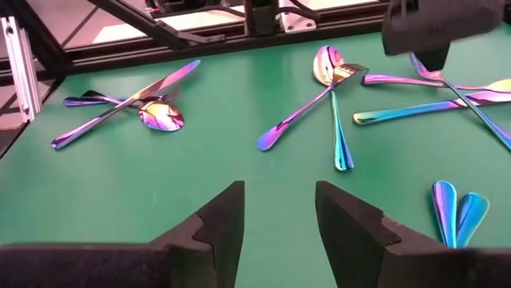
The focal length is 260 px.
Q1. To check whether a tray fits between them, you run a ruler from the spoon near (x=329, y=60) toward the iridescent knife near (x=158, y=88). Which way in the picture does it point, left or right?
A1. left

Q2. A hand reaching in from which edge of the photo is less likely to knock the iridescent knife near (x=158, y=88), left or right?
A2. right

